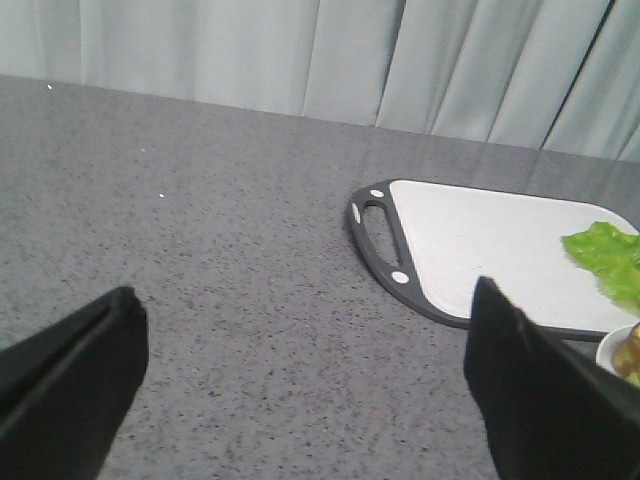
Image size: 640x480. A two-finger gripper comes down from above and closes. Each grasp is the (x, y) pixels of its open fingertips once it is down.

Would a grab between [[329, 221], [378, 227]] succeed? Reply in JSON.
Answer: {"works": true}

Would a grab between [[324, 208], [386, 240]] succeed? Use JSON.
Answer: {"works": true}

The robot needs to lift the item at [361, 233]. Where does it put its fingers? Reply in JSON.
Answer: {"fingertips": [[336, 221], [371, 226]]}

